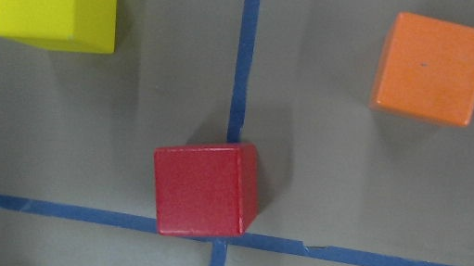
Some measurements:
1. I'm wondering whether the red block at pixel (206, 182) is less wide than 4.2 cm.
No.
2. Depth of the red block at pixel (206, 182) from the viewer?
234 mm.
